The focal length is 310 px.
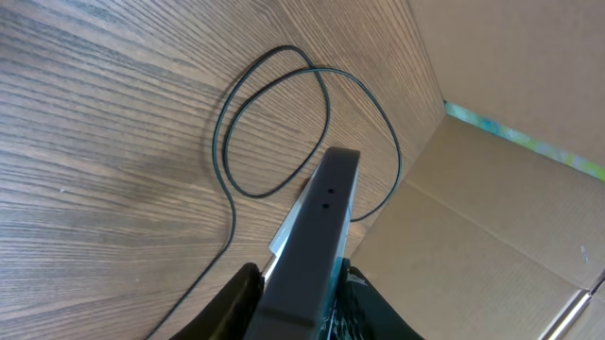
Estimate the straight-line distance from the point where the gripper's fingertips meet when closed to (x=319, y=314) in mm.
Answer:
28

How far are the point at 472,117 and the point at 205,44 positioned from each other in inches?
27.83

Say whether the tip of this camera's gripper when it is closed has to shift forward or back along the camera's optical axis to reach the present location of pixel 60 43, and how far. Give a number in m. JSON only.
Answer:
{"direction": "forward", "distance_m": 0.122}

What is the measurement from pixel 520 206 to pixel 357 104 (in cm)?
48.8

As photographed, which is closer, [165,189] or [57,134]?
[57,134]

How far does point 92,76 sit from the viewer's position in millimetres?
240

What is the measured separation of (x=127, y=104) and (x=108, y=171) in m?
0.07

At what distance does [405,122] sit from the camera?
2.219ft

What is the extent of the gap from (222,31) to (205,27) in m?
0.02

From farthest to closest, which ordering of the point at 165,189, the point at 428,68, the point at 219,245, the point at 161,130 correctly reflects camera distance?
the point at 428,68
the point at 219,245
the point at 165,189
the point at 161,130

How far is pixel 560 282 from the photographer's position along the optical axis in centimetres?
63.5

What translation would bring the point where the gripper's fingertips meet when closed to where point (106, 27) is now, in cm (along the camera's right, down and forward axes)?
(-14.9, -14.2, 13.5)

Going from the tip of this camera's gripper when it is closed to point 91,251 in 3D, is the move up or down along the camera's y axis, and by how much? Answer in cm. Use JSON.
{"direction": "down", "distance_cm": 5.0}

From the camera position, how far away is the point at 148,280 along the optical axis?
1.279ft

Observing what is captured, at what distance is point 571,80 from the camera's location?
0.43m

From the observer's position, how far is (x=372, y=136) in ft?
2.00

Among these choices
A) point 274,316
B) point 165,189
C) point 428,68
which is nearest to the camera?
point 274,316

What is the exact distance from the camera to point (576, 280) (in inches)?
24.51

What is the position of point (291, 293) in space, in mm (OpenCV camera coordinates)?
(-3, 28, 71)

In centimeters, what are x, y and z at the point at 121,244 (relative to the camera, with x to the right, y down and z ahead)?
(-20.0, 8.1, 33.6)

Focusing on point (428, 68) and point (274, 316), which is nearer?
point (274, 316)

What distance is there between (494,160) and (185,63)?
745 mm

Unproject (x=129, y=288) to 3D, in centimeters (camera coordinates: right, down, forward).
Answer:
(-21.4, 14.6, 37.6)

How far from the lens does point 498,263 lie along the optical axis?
2.288 feet

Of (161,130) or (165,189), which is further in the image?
(165,189)

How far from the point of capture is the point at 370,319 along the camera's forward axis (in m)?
0.06

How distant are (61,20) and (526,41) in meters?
0.51
